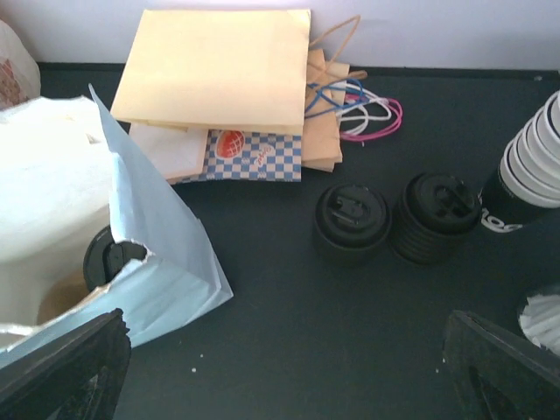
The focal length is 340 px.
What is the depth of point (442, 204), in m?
0.369
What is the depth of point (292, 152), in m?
0.471
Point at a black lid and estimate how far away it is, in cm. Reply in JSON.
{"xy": [442, 203], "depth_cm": 37.0}
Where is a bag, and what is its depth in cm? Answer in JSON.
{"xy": [61, 197], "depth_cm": 31.3}
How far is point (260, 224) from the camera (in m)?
0.474
